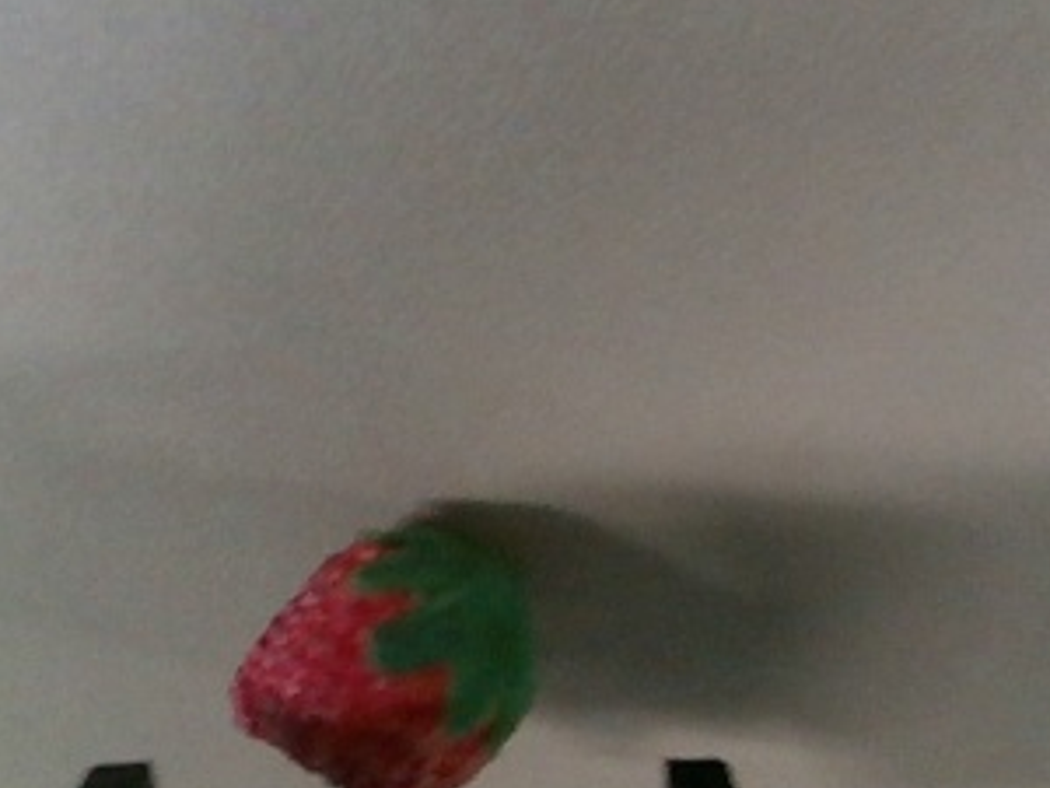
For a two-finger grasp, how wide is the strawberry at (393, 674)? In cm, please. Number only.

3.0

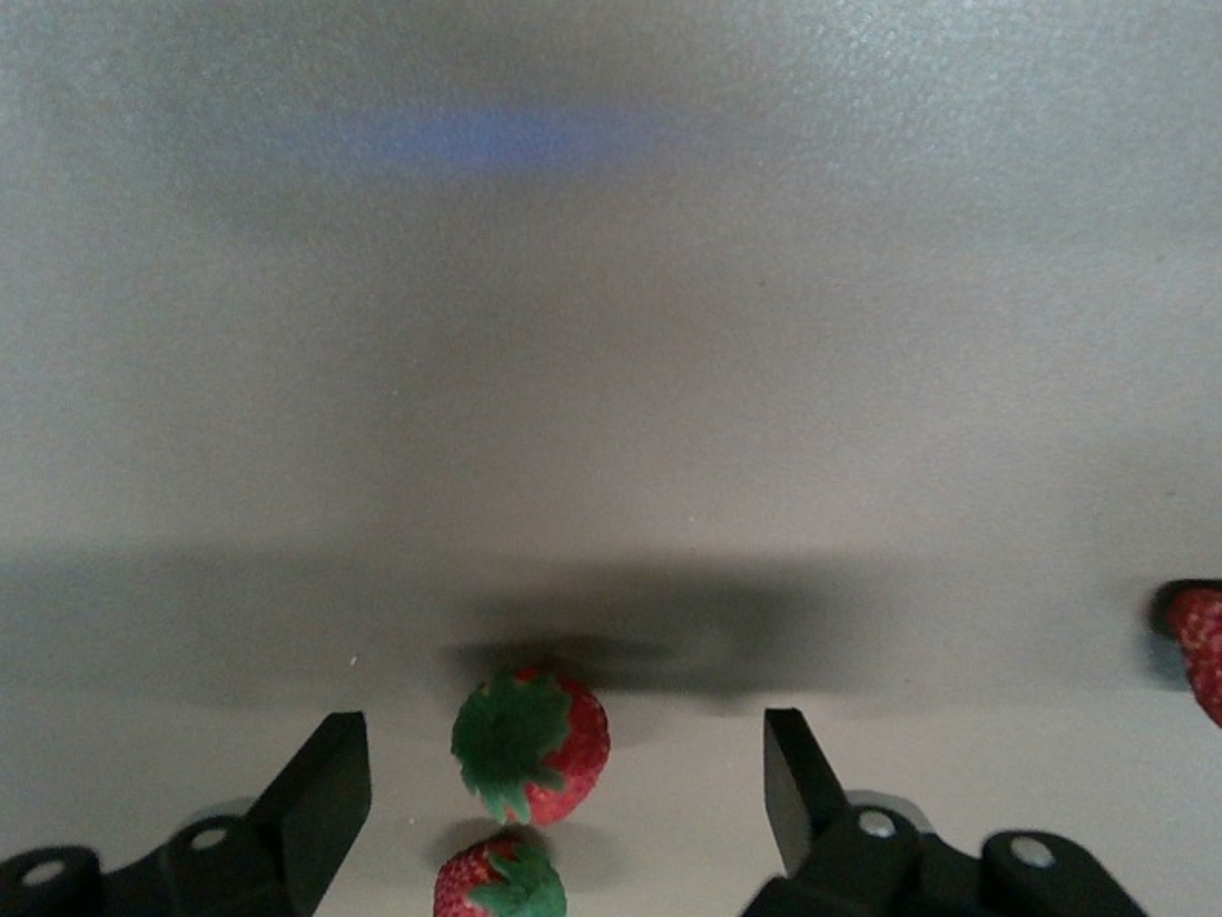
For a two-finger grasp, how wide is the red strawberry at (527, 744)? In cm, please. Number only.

3.1

